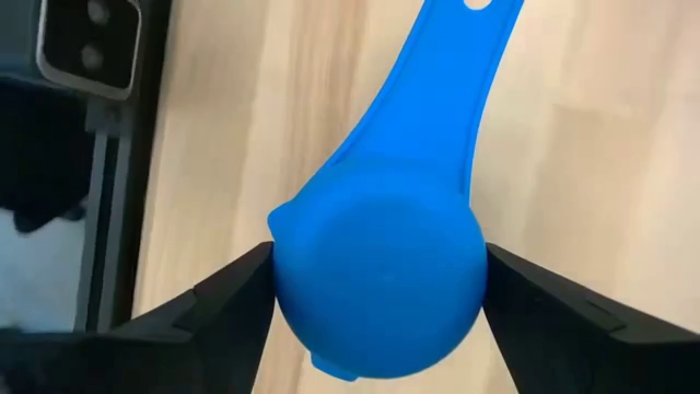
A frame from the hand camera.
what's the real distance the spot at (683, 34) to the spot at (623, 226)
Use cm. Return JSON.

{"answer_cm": 8.8}

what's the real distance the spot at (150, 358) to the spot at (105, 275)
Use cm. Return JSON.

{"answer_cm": 17.6}

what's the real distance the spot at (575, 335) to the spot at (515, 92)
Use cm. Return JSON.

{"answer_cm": 12.7}

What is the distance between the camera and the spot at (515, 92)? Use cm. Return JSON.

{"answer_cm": 16.3}

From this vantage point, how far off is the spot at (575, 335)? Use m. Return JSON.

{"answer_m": 0.066}

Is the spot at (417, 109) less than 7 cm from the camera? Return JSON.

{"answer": false}

